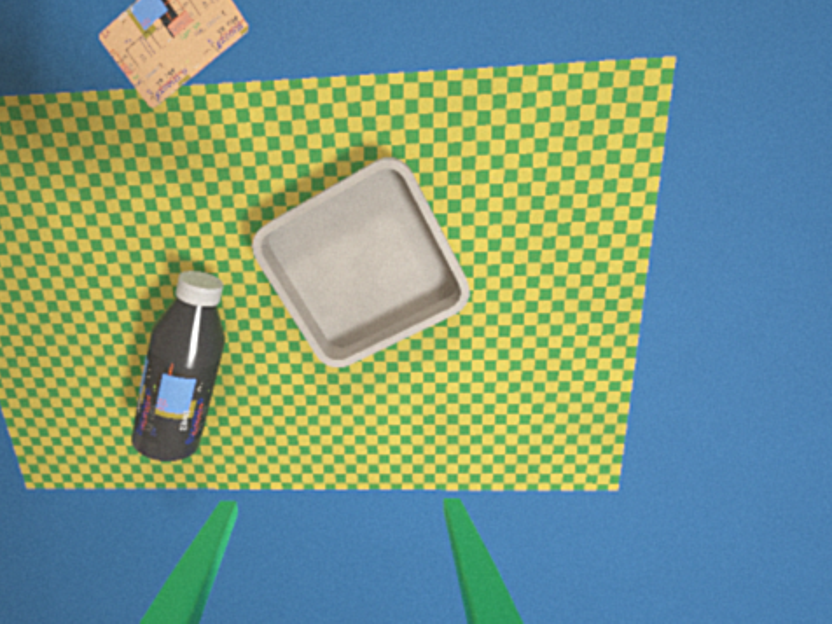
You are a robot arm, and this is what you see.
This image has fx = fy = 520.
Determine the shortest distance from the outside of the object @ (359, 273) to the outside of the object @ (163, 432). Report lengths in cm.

Approximately 3.2cm.

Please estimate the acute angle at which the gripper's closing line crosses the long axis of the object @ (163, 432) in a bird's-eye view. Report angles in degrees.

Approximately 71 deg.

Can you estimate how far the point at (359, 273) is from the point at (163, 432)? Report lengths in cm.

Approximately 18.3cm.

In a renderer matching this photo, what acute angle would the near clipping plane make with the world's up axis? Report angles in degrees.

Approximately 70 deg.

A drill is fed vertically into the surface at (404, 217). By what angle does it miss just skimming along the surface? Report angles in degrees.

Approximately 90 deg.

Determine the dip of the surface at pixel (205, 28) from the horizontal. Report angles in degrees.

Approximately 0 deg.

